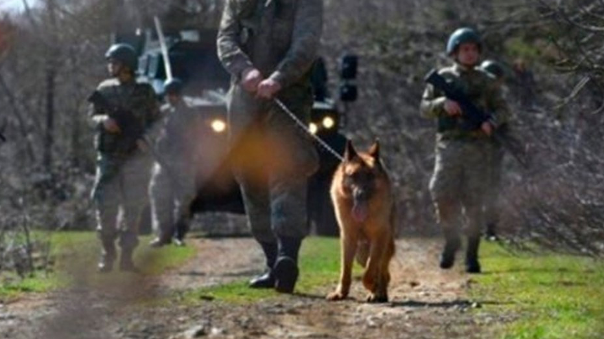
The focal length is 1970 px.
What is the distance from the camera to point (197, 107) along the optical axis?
24711 mm

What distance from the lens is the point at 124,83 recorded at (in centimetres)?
1898

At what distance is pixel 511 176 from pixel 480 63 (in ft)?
27.6

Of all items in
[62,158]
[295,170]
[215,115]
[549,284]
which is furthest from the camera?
[62,158]

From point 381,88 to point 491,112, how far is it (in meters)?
23.7

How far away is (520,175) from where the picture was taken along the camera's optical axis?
2754 cm

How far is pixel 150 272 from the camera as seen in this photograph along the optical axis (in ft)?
63.1

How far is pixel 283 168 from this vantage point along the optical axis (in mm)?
13430

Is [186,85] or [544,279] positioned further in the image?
[186,85]

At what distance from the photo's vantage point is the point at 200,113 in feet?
81.1

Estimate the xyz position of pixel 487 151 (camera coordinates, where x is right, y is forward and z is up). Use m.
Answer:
(1.67, 17.86, 0.17)

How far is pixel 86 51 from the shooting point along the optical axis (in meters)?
39.9

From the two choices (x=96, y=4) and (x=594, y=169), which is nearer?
(x=594, y=169)

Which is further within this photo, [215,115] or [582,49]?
[215,115]

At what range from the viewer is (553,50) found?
2941 centimetres

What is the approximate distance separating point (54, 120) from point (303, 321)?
3671cm

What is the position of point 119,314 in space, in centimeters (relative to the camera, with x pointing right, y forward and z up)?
(-103, 1117, -82)

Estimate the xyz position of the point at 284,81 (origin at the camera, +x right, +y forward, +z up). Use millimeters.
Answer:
(-114, 13120, 584)

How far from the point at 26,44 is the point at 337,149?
1978cm

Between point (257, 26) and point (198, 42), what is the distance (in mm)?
12739

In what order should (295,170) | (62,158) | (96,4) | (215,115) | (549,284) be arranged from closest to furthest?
(295,170)
(549,284)
(215,115)
(96,4)
(62,158)

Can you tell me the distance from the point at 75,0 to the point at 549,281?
23.2 meters

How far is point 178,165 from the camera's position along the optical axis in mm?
24651
